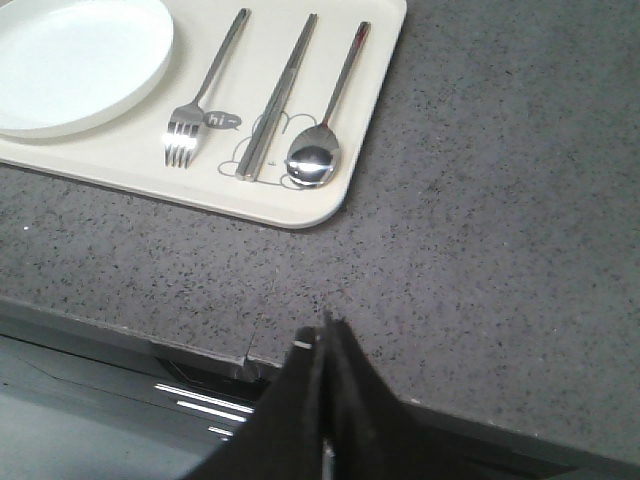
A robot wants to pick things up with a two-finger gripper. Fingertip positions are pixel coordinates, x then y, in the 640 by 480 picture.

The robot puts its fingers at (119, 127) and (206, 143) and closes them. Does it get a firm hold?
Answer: No

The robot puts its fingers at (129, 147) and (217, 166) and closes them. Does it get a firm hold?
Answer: No

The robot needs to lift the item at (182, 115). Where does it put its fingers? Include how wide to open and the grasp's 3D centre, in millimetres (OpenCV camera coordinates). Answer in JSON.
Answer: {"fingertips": [[161, 114], [227, 134]], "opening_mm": 58, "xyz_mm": [-93, -79, 376]}

